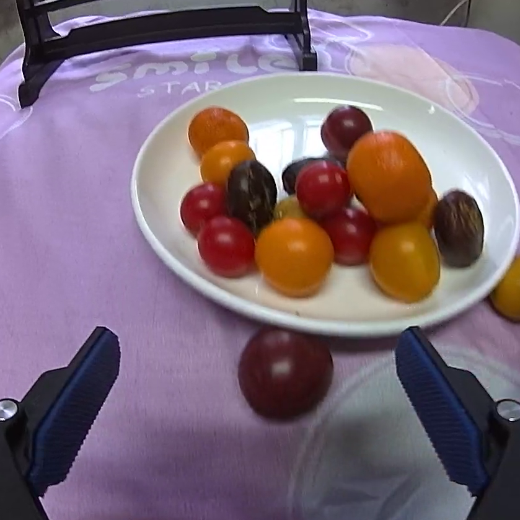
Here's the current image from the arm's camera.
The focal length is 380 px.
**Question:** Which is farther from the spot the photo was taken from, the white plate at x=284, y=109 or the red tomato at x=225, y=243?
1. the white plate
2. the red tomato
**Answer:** 1. the white plate

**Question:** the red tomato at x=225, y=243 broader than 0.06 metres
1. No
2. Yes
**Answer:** 1. No

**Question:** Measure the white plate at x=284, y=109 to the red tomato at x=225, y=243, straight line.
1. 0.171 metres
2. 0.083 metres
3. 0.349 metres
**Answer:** 1. 0.171 metres

